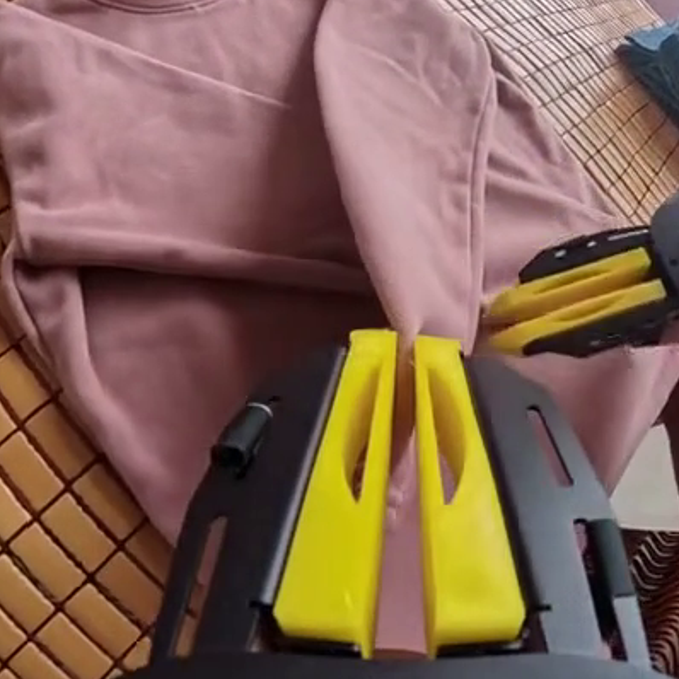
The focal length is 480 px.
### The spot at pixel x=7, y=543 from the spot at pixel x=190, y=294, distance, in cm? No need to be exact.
16

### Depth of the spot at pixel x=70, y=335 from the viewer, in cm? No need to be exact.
22

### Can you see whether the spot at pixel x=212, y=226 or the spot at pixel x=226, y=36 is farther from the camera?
spot at pixel x=226, y=36

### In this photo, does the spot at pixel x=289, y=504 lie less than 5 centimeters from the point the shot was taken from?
no

